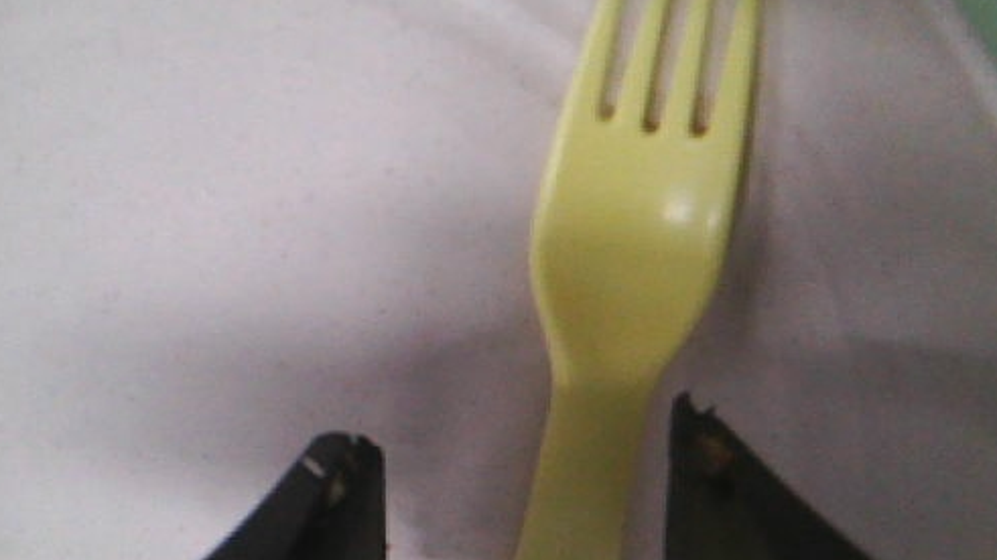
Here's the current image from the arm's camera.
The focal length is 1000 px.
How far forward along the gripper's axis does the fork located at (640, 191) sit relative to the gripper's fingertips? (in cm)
2.1 centimetres
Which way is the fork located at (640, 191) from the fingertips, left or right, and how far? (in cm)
Right: 1.4 centimetres
